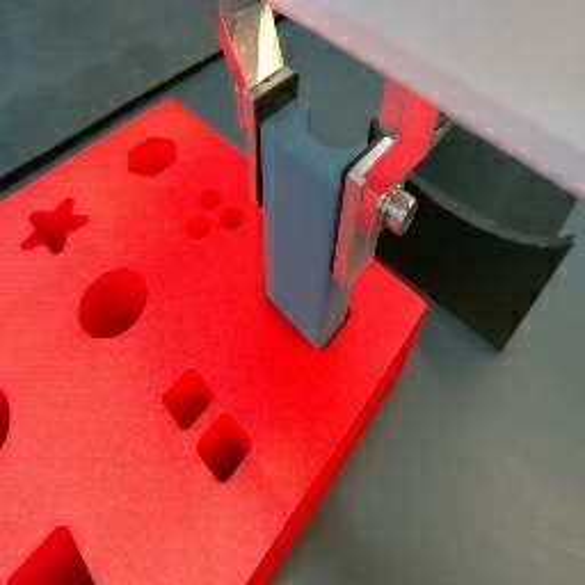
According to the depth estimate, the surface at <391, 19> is 0.07 m from the camera.
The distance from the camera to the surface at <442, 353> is 0.22 m.
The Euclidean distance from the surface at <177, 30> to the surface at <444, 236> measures 0.33 m.
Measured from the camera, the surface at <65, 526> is 0.13 m away.
